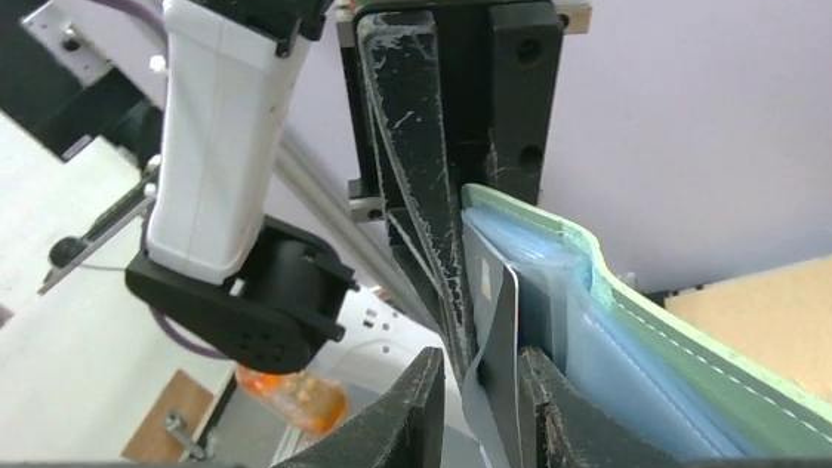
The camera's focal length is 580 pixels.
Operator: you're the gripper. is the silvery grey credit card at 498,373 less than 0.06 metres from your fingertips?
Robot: Yes
